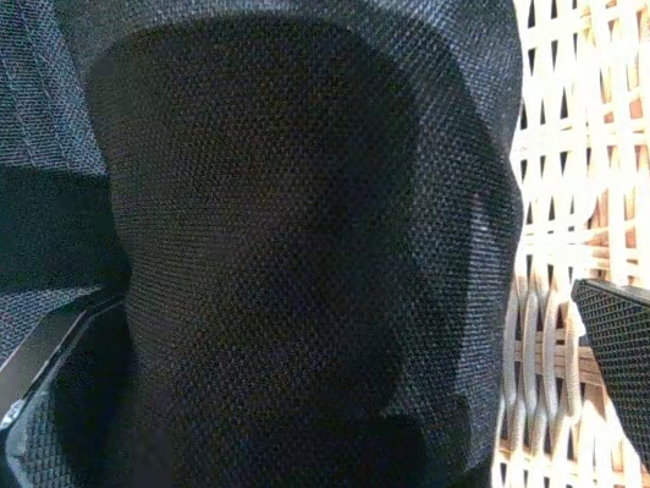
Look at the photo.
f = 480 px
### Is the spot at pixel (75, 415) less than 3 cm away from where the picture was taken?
no

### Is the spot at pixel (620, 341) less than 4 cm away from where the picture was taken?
no

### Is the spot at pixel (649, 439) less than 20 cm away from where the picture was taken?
yes

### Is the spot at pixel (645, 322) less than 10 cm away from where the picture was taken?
yes

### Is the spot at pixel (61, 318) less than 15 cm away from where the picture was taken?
yes

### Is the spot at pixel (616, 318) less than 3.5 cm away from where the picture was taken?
no

